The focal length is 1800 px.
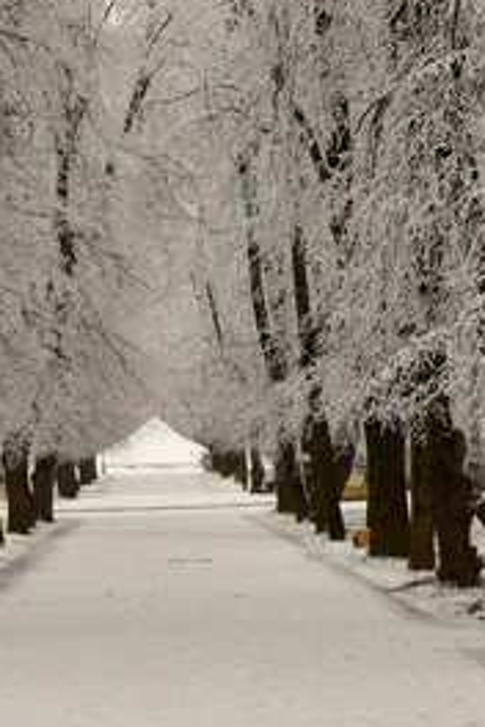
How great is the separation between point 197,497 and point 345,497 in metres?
14.3

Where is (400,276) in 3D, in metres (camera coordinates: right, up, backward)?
(1.43, 0.78, -16.39)

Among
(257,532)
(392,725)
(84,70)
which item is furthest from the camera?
(257,532)

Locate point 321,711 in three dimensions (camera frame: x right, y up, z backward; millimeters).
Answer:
(498, -2220, -11560)

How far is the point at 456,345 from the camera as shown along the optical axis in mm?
15116

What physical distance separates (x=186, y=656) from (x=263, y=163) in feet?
26.2

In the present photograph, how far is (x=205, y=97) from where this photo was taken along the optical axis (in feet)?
90.8

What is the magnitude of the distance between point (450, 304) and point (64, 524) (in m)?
30.9

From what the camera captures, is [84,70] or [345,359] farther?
[84,70]

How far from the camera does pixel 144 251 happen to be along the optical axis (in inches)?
1283

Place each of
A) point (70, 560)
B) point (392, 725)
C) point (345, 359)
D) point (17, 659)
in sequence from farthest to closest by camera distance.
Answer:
point (70, 560)
point (345, 359)
point (17, 659)
point (392, 725)

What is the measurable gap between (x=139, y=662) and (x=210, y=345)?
37.9 metres

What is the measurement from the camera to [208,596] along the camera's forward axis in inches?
852

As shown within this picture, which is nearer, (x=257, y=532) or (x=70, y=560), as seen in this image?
(x=70, y=560)

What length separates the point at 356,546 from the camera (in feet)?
99.1

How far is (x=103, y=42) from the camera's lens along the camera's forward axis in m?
27.5

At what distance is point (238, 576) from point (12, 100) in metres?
9.68

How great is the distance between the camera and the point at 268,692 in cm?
1257

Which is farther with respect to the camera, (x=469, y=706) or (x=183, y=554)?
(x=183, y=554)

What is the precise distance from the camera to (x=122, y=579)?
24.9m

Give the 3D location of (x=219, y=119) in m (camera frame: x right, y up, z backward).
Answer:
(-0.34, 3.56, -26.30)

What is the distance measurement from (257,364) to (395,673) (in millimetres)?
28968

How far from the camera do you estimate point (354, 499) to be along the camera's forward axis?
58199mm
